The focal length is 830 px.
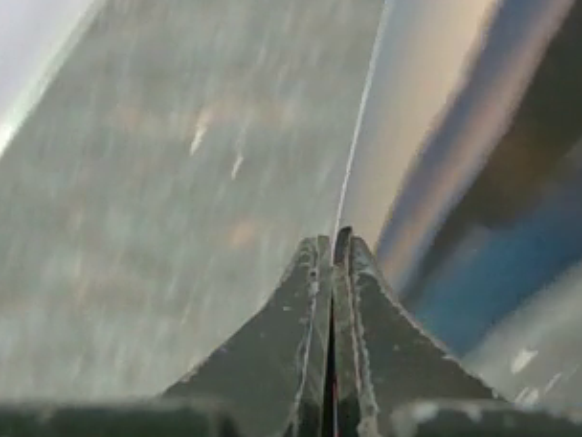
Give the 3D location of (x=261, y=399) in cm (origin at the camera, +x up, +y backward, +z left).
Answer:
(-1.7, -7.8, 0.3)

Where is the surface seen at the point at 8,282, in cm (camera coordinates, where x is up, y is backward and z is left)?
(-5.3, -71.6, 23.6)

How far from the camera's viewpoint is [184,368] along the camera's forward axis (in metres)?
0.621

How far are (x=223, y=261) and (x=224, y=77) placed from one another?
0.529ft

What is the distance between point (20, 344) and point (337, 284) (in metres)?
0.623

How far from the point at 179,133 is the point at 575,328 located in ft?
1.163

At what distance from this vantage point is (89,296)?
677mm

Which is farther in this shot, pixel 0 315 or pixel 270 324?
pixel 0 315

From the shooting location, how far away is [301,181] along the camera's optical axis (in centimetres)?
63.3

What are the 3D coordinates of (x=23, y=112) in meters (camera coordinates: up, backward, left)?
(0.099, -0.775, 0.245)

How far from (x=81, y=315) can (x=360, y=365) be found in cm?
61.4

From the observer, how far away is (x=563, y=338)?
519 mm

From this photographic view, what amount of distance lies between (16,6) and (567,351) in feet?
1.950

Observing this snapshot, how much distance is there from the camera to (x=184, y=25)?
0.731m

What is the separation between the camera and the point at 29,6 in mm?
809

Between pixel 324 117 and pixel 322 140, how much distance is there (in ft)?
0.066

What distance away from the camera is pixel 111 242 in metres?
0.685

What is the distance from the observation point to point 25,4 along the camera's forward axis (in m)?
0.804

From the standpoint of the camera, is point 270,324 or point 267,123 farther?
point 267,123

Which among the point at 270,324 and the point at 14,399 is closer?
the point at 270,324

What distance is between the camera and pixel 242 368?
8.7 centimetres
